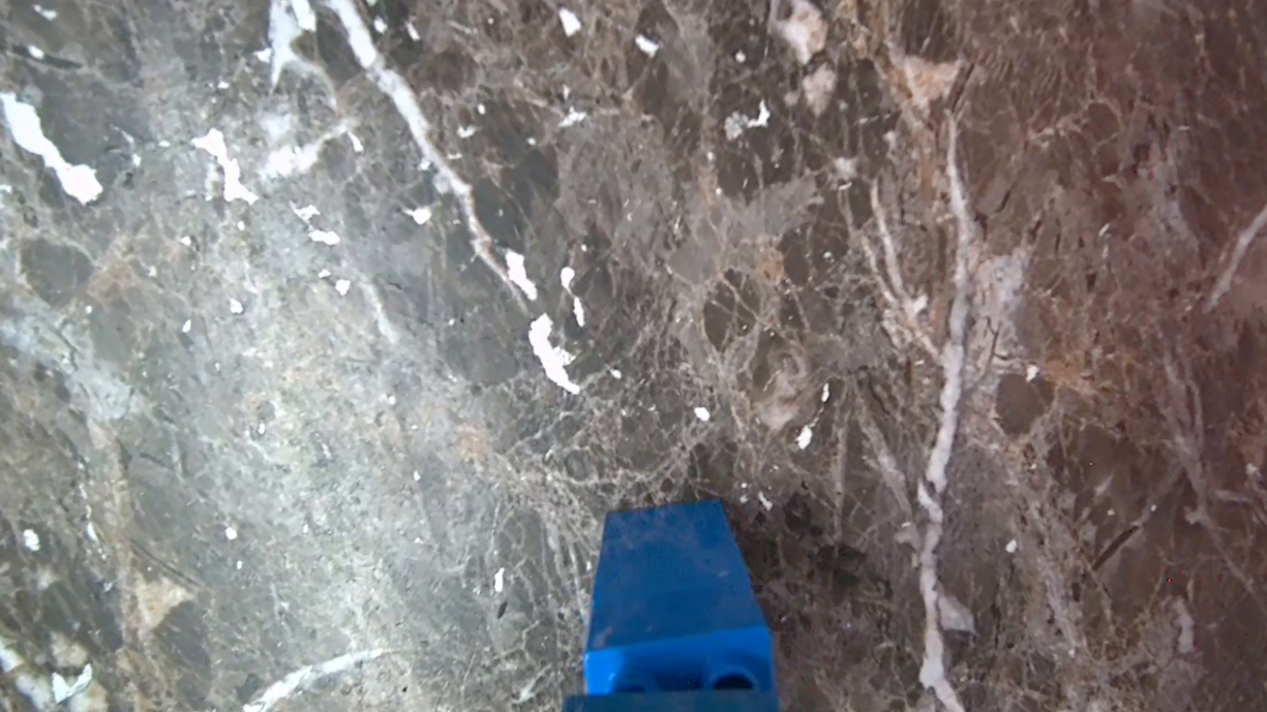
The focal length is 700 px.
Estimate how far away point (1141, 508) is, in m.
0.198
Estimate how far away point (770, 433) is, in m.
0.191
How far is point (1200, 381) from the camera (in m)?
0.194
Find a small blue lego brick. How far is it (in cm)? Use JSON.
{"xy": [673, 614], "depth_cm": 12.7}
